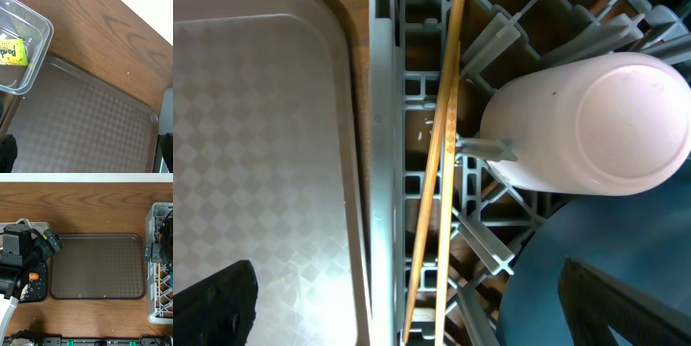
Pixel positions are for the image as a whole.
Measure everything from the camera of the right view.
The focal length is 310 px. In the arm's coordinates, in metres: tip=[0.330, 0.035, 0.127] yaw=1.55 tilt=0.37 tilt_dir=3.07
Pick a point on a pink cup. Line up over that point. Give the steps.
Pink cup: at (595, 121)
Spot straight below the gripper: (398, 247)
Offset right in the picture ≈ 0.076 m
Offset up in the picture ≈ 0.054 m
Picture right, in the arm's axes = (cos(yaw), sin(yaw)) = (cos(1.55), sin(1.55)) = (0.021, 1.000)
Picture up, in the arm's axes = (-sin(yaw), cos(yaw)) = (-1.000, 0.021)
Move = offset right × picture right + offset up × picture up = 0.076 × (0.021, 1.000) + 0.054 × (-1.000, 0.021) = (-0.052, 0.077) m
New position = tip + move = (0.330, 0.035) + (-0.052, 0.077) = (0.278, 0.112) m
Distance to move = √((-0.052)² + 0.077²) = 0.093 m
Lined up to begin with (within 0.02 m)? 0.093 ≥ 0.02, so no
